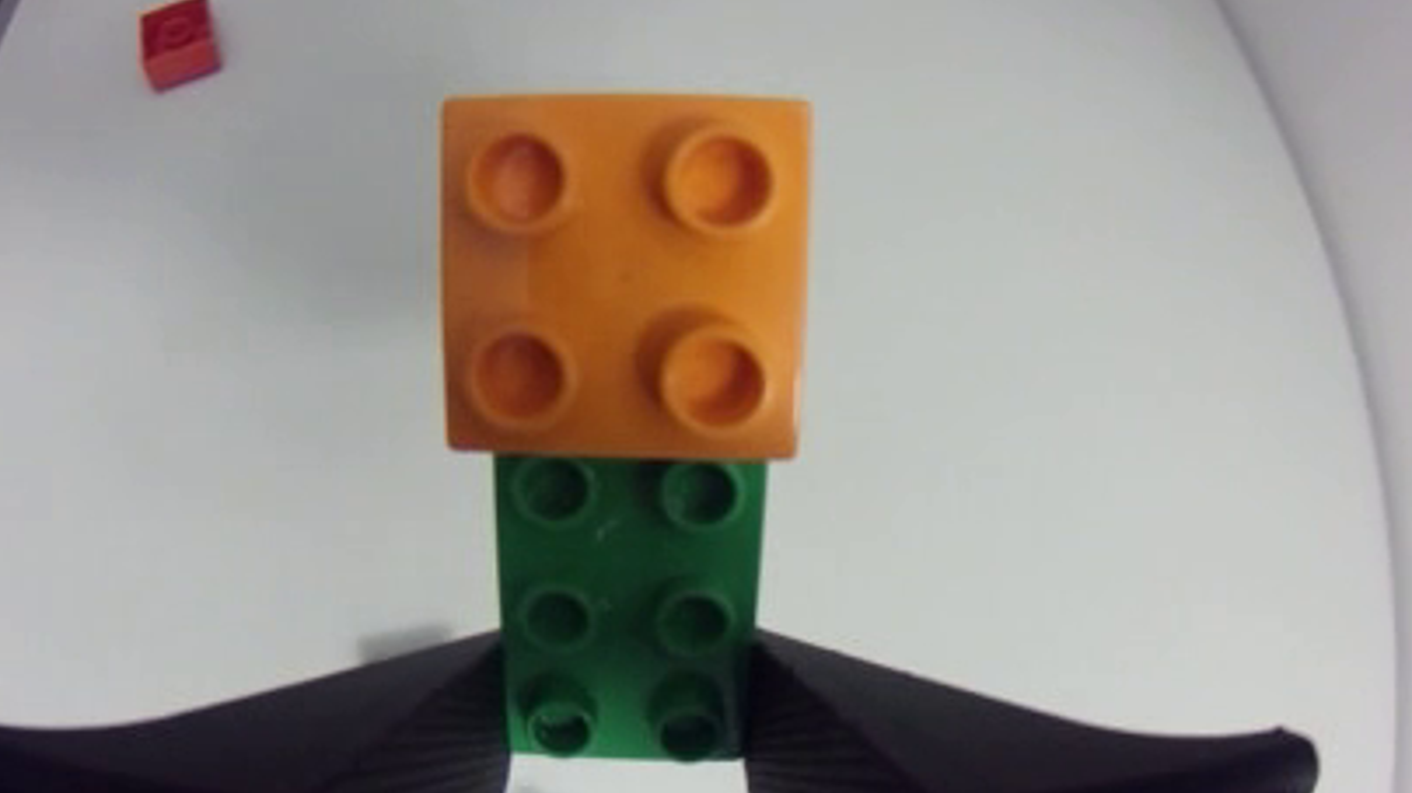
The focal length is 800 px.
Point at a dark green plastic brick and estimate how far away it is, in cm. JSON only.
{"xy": [627, 553], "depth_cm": 9.2}
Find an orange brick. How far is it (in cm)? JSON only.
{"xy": [623, 281], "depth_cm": 6.9}
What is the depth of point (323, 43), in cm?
28.8
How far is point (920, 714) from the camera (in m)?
0.062
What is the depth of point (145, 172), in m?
0.258
